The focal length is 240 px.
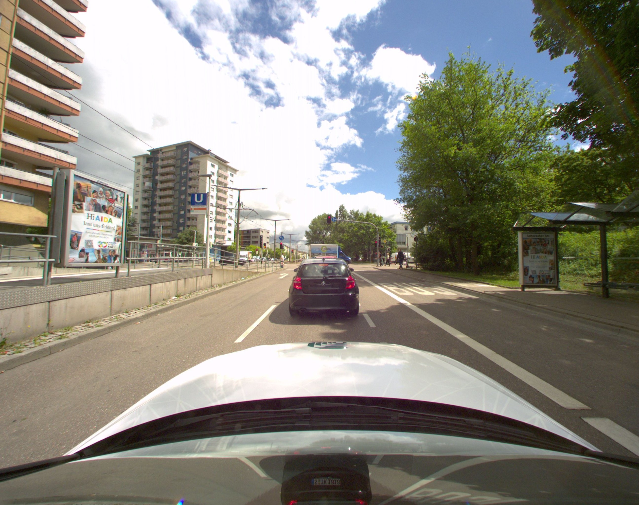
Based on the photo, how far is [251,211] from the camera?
29.1 m

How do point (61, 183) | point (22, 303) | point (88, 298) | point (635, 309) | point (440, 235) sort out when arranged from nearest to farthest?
1. point (22, 303)
2. point (61, 183)
3. point (88, 298)
4. point (635, 309)
5. point (440, 235)

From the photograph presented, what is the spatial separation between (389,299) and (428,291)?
2.60 m

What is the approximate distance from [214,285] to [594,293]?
1395cm

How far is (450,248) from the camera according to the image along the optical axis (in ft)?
68.5

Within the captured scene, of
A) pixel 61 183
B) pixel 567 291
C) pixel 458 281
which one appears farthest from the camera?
pixel 458 281

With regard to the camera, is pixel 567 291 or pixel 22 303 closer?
pixel 22 303

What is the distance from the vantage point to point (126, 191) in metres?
5.85

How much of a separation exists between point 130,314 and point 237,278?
7779mm

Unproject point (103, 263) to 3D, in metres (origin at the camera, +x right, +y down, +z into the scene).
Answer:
(-4.93, 0.28, 5.34)

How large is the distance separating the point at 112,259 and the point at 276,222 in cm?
4846

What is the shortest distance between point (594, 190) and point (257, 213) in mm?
35598

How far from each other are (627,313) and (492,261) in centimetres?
1492

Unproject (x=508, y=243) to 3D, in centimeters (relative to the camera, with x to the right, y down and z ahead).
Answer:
(1013, -44, 1310)

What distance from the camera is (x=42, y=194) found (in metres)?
22.5

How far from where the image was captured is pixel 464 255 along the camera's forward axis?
20262 millimetres

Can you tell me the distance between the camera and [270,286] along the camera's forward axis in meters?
11.5

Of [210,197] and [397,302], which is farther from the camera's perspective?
[210,197]

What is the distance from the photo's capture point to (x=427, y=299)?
25.5 feet

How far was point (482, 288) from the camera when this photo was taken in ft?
30.3

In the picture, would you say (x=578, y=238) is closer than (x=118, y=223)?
No

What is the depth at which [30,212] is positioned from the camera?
2167cm

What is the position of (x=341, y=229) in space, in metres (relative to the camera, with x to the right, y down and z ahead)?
(5.13, -6.24, 70.28)
